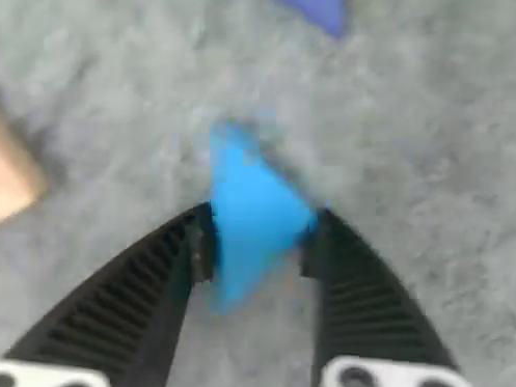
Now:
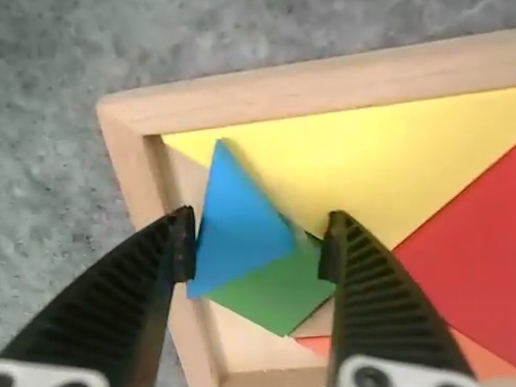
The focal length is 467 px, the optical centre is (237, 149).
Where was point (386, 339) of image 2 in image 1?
on the gripper
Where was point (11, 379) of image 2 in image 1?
on the gripper
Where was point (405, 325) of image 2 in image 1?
on the gripper
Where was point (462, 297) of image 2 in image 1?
out of view
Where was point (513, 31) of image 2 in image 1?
out of view
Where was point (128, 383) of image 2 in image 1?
on the gripper
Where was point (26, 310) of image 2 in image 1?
out of view
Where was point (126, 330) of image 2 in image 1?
on the gripper
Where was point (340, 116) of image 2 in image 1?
out of view
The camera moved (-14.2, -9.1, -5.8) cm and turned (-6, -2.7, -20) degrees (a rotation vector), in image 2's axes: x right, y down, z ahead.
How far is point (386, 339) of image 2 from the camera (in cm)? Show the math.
Match in image 1: it moves with the camera, so can't triangulate
Depth ≈ 8.3 cm
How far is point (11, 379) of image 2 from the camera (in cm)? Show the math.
Match in image 1: it moves with the camera, so can't triangulate
Depth ≈ 7.1 cm
